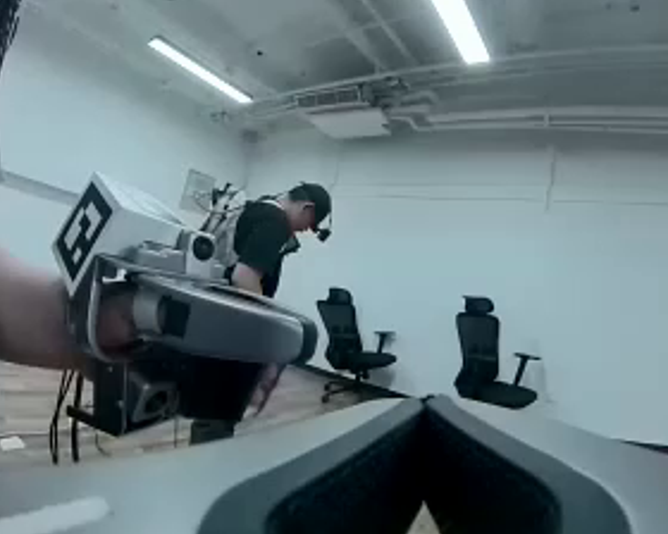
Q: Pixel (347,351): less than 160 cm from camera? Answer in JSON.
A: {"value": false}
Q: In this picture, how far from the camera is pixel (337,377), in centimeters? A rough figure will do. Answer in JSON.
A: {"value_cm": 427}
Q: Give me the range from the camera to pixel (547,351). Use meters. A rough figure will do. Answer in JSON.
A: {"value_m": 2.84}
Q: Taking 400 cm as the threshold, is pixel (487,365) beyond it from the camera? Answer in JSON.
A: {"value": false}
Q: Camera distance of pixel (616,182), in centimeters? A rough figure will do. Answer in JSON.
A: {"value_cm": 257}
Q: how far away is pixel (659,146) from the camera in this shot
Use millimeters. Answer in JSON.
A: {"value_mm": 2316}
